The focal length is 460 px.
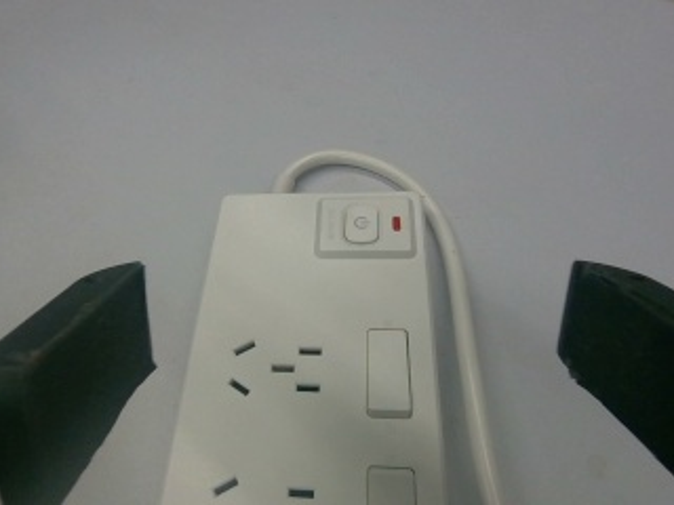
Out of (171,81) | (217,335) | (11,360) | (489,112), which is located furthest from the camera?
(171,81)

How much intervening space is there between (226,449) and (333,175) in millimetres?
138

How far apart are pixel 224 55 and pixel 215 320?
0.652 ft

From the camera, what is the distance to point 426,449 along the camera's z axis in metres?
0.140

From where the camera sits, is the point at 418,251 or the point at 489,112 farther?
the point at 489,112

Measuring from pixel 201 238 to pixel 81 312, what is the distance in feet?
0.483

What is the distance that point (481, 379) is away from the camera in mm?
158

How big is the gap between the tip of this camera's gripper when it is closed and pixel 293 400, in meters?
0.058

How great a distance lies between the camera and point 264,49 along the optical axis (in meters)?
0.292

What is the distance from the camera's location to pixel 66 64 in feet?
0.980

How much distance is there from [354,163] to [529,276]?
0.313 feet

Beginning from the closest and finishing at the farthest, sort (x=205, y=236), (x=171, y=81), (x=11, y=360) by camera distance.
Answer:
(x=11, y=360) < (x=205, y=236) < (x=171, y=81)

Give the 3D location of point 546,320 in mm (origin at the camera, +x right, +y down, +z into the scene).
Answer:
(82, 27, 185)

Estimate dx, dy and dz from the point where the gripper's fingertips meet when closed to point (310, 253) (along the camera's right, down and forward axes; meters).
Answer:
(-0.013, -0.006, 0.066)

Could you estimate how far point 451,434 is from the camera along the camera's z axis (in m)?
0.163

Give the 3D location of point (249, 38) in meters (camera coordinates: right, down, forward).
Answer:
(-0.058, -0.142, 0.299)

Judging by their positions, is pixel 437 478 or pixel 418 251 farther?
pixel 418 251

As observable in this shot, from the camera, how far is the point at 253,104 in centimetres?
26.4

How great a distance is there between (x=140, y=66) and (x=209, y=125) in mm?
82

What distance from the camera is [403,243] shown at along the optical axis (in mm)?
176

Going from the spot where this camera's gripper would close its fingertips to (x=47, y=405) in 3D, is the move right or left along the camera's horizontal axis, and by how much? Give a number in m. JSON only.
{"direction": "left", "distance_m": 0.043}

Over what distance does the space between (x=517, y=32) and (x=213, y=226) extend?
21.7 cm

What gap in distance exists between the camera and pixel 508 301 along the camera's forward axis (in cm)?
19.0

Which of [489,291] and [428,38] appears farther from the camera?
[428,38]

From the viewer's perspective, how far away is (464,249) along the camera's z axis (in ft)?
0.670

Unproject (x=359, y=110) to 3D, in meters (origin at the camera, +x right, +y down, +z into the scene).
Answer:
(0.012, -0.079, 0.256)

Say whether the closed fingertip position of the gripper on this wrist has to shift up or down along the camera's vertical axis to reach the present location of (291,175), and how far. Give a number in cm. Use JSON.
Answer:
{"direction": "up", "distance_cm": 4.4}
